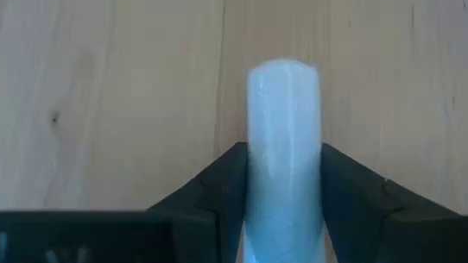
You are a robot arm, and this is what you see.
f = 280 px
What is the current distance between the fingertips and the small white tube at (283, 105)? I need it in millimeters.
About 25 mm straight-line.
